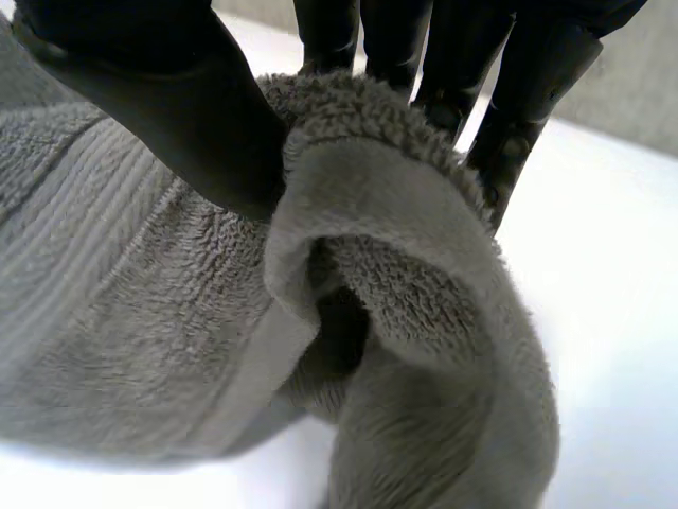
[request] Please determine how far apart the spot at (607,68) and the spot at (659,52) are. (in inches) Use a full sentence.
[reply] The distance of the spot at (607,68) from the spot at (659,52) is about 1.9 inches.
[request] Please determine how far apart the spot at (661,55) and the spot at (269,25) are. (in inches) Use a full sentence.
[reply] The distance of the spot at (661,55) from the spot at (269,25) is about 24.6 inches.
[request] Please determine how far apart the spot at (607,55) and the spot at (663,95) are. (in inches) Use a full sentence.
[reply] The distance of the spot at (607,55) from the spot at (663,95) is about 3.0 inches.
[request] Estimate depth: the spot at (607,55). (in inches) Use a full sentence.
[reply] Relative to the camera, the spot at (607,55) sits at a depth of 19.2 inches.
[request] How far away does the spot at (607,68) sit from the point where this was shot? (in inches) Use a full sentence.
[reply] The distance between the camera and the spot at (607,68) comes out to 19.4 inches.
[request] Please verify whether the lens is less than 50 inches from the spot at (629,123).
[reply] Yep
[request] Report the depth value at the spot at (663,95). (in inches) Use a full sentence.
[reply] Measured from the camera, the spot at (663,95) is 18.5 inches away.
